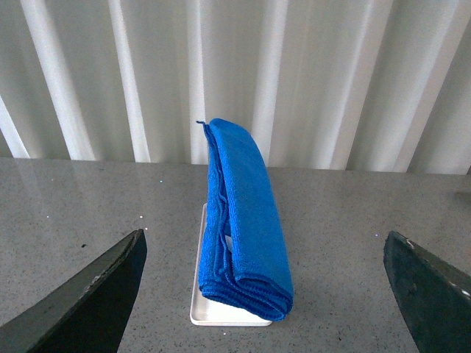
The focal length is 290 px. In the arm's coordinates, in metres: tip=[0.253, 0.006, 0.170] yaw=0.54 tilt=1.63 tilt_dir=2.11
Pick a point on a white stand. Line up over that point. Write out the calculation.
White stand: pixel (202, 309)
Spot straight below the gripper: below the image
Error right in the image: about -0.044 m
Error up in the image: about 0.186 m
Image right, in the arm's axes = (cos(yaw), sin(yaw)) = (cos(0.54), sin(0.54)) = (0.858, 0.514)
Image up, in the arm's axes = (-sin(yaw), cos(yaw)) = (-0.514, 0.858)
Move = error right * image right + error up * image up = -0.044 * (0.858, 0.514) + 0.186 * (-0.514, 0.858) = (-0.133, 0.137) m
Goal = tip + move = (0.253, 0.006) + (-0.133, 0.137) = (0.120, 0.143) m
Length of the move = sqrt((-0.133)^2 + 0.137^2) = 0.191 m
Already lined up (within 0.02 m)? 0.191 >= 0.02, so no
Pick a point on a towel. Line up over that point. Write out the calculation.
Towel: pixel (246, 213)
Spot straight below the gripper: below the image
Error right in the image: about 0.008 m
Error up in the image: about 0.199 m
Image right, in the arm's axes = (cos(yaw), sin(yaw)) = (cos(0.54), sin(0.54)) = (0.858, 0.514)
Image up, in the arm's axes = (-sin(yaw), cos(yaw)) = (-0.514, 0.858)
Move = error right * image right + error up * image up = 0.008 * (0.858, 0.514) + 0.199 * (-0.514, 0.858) = (-0.095, 0.175) m
Goal = tip + move = (0.253, 0.006) + (-0.095, 0.175) = (0.158, 0.181) m
Length of the move = sqrt((-0.095)^2 + 0.175^2) = 0.199 m
Already lined up (within 0.02 m)? 0.199 >= 0.02, so no
